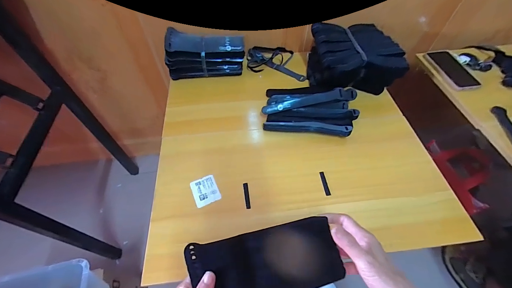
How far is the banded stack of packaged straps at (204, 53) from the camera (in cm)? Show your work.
Endpoints: (164, 47), (244, 57)
Physical size: about 22.3 cm
Size in the image = sqrt((244 - 164)^2 + (57 - 47)^2) = 81 px
Focal length: about 230 px
Distance = focal length * physical size / size in the image = 230 * 22.3 / 81 = 63.3 cm
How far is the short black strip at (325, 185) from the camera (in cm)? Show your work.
Endpoints: (321, 171), (328, 196)
Physical size: about 5.3 cm
Size in the image = sqrt((328 - 321)^2 + (196 - 171)^2) = 26 px
Distance = focal length * physical size / size in the image = 230 * 5.3 / 26 = 46.9 cm
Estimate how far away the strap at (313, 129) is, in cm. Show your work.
Endpoints: (263, 124), (351, 131)
Physical size: about 20.7 cm
Size in the image = sqrt((351 - 263)^2 + (131 - 124)^2) = 88 px
Distance = focal length * physical size / size in the image = 230 * 20.7 / 88 = 54.1 cm
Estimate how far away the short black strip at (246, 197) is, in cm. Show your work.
Endpoints: (245, 182), (248, 209)
Physical size: about 5.3 cm
Size in the image = sqrt((248 - 245)^2 + (209 - 182)^2) = 27 px
Distance = focal length * physical size / size in the image = 230 * 5.3 / 27 = 45.1 cm
